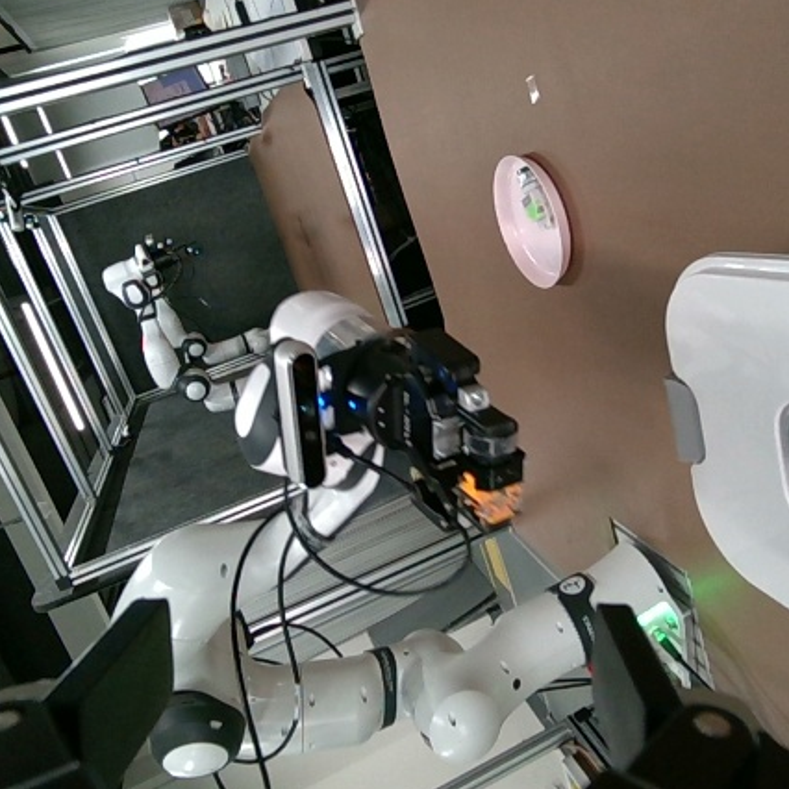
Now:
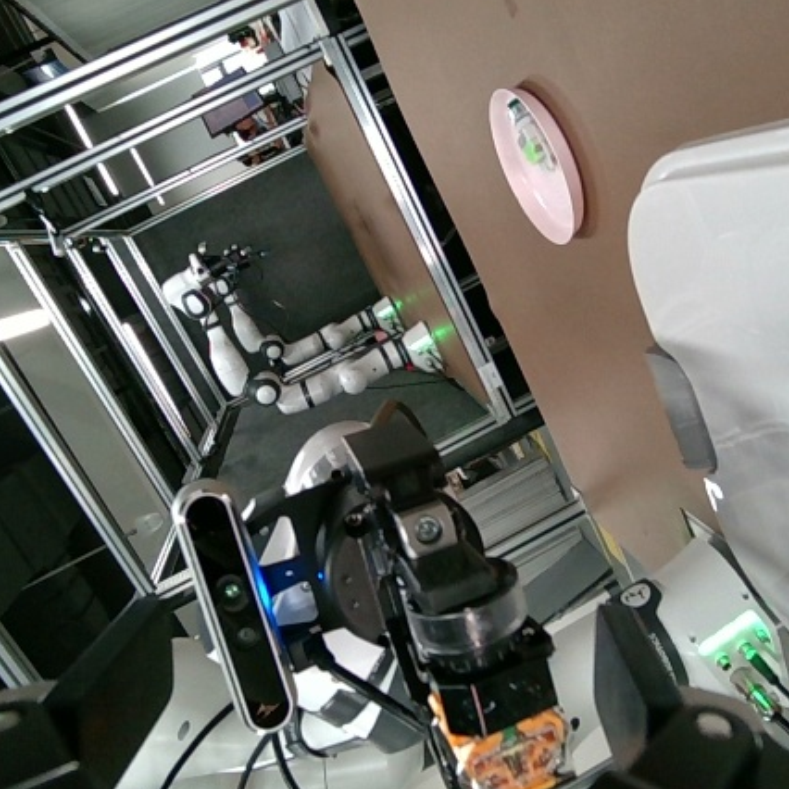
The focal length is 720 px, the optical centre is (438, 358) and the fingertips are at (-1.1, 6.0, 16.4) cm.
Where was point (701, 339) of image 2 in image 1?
[713, 372]
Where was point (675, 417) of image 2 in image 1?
[679, 424]
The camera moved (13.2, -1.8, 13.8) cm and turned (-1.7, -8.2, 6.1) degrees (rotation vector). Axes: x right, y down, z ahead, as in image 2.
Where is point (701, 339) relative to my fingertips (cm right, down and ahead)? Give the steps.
Match in image 1: (713, 372)
Lens distortion: small
Without the rotation = (713, 372) rotated by (1.7, 8.2, -6.1) degrees = (838, 314)
Parallax in x = 838 − 701 = 137 px
Pixels from centre = 838 − 438 = 400 px
Depth = (focal length × move right − pixels from centre × move ahead) / parallax = (720 × 13.2 − 400 × 13.8) / 137 = (9504 − 5520) / 137 = 3984 / 137 = 29.1 cm
Right of the camera = (x − centre x) × depth / focal length = (701 − 438) × 29.1 / 720 = 10.6 cm
Down from the camera = (y − centre y) × depth / focal length = (339 − 358) × 29.1 / 720 = -0.8 cm
Offset = (right, down, depth) − fingertips = (10.6, -0.8, 29.1) − (-1.1, 6.0, 16.4) = (11.7, -6.8, 12.7) cm
Between the fingers? no
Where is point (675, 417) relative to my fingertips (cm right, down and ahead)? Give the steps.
Match in image 1: (679, 424)
Lens distortion: small
Without the rotation = (679, 424) rotated by (1.7, 8.2, -6.1) degrees = (804, 373)
Parallax in x = 804 − 675 = 129 px
Pixels from centre = 804 − 438 = 366 px
Depth = (focal length × move right − pixels from centre × move ahead) / parallax = (720 × 13.2 − 366 × 13.8) / 129 = (9504 − 5050.8) / 129 = 4453.2 / 129 = 34.5 cm
Right of the camera = (x − centre x) × depth / focal length = (675 − 438) × 34.5 / 720 = 11.4 cm
Down from the camera = (y − centre y) × depth / focal length = (417 − 358) × 34.5 / 720 = 2.8 cm
Offset = (right, down, depth) − fingertips = (11.4, 2.8, 34.5) − (-1.1, 6.0, 16.4) = (12.5, -3.2, 18.1) cm
Between the fingers? no
